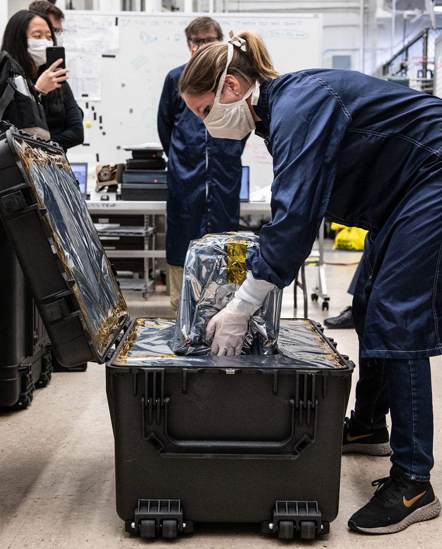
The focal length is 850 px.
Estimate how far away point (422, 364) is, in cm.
231.7
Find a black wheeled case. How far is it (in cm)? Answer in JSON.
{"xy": [228, 432], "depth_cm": 224.5}
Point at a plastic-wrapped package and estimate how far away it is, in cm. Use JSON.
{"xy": [217, 291], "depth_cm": 243.4}
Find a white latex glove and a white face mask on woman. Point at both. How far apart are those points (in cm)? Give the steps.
White latex glove: pixel (236, 317), depth ≈ 234.2 cm
White face mask on woman: pixel (235, 111), depth ≈ 242.8 cm
Difference across the image ≈ 58.3 cm
Depth difference = 242.8 - 234.2 = 8.6 cm
Distance = √(difference across the image² + depth difference²) = √(58.3² + 8.6²) = 58.9 cm
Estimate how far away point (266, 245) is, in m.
2.244
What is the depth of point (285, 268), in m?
2.237
